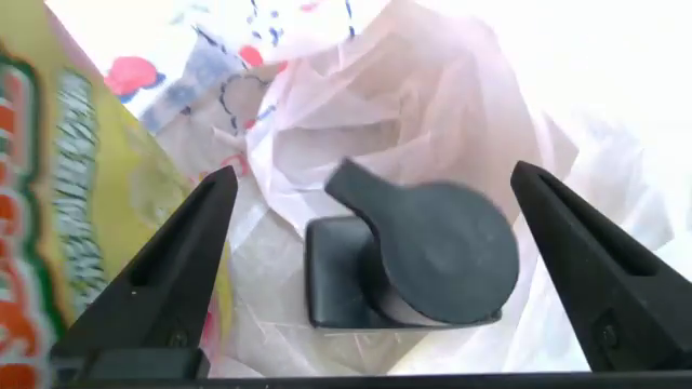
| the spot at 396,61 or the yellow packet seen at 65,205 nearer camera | the yellow packet seen at 65,205 |
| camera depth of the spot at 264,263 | 0.19 metres |
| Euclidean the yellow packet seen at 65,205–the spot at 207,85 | 0.14 metres |
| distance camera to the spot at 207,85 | 0.21 metres |
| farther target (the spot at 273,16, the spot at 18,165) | the spot at 273,16 |
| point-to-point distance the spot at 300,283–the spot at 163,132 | 0.12 metres |
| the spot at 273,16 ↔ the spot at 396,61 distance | 0.09 metres |
